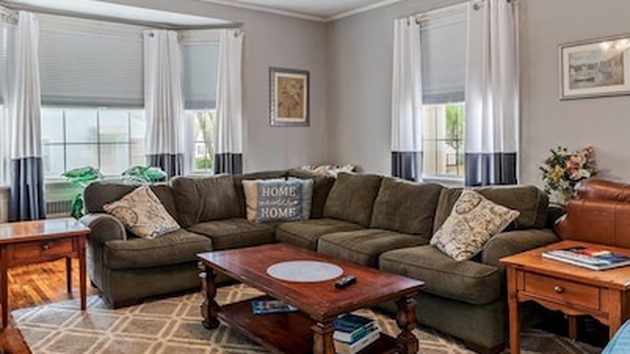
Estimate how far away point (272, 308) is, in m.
3.08
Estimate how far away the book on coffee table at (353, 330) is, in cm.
257.7
